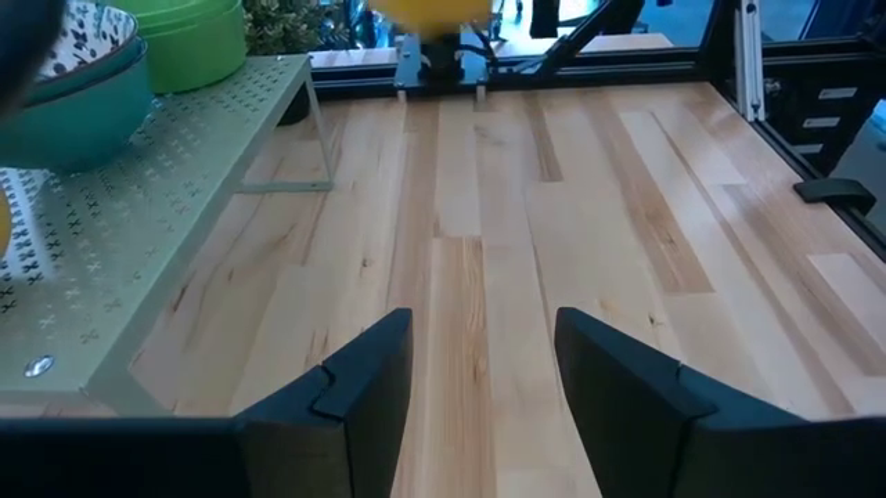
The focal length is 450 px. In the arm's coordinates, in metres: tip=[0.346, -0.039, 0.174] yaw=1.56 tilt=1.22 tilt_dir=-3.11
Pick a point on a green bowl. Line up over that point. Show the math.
Green bowl: pixel (195, 53)
Going straight down, the gripper lands: below the image
Offset right in the image ≈ -0.193 m
Offset up in the image ≈ 0.268 m
Image right, in the arm's axes = (cos(yaw), sin(yaw)) = (cos(1.56), sin(1.56)) = (0.011, 1.000)
Image up, in the arm's axes = (-sin(yaw), cos(yaw)) = (-1.000, 0.011)
Move = offset right · image right + offset up · image up = -0.193 · (0.011, 1.000) + 0.268 · (-1.000, 0.011) = (-0.270, -0.190) m
Target = tip + move = (0.346, -0.039) + (-0.270, -0.190) = (0.076, -0.229) m
Distance to move = √((-0.270)² + (-0.190)²) = 0.330 m
Already lined up (within 0.02 m)? 0.330 ≥ 0.02, so no
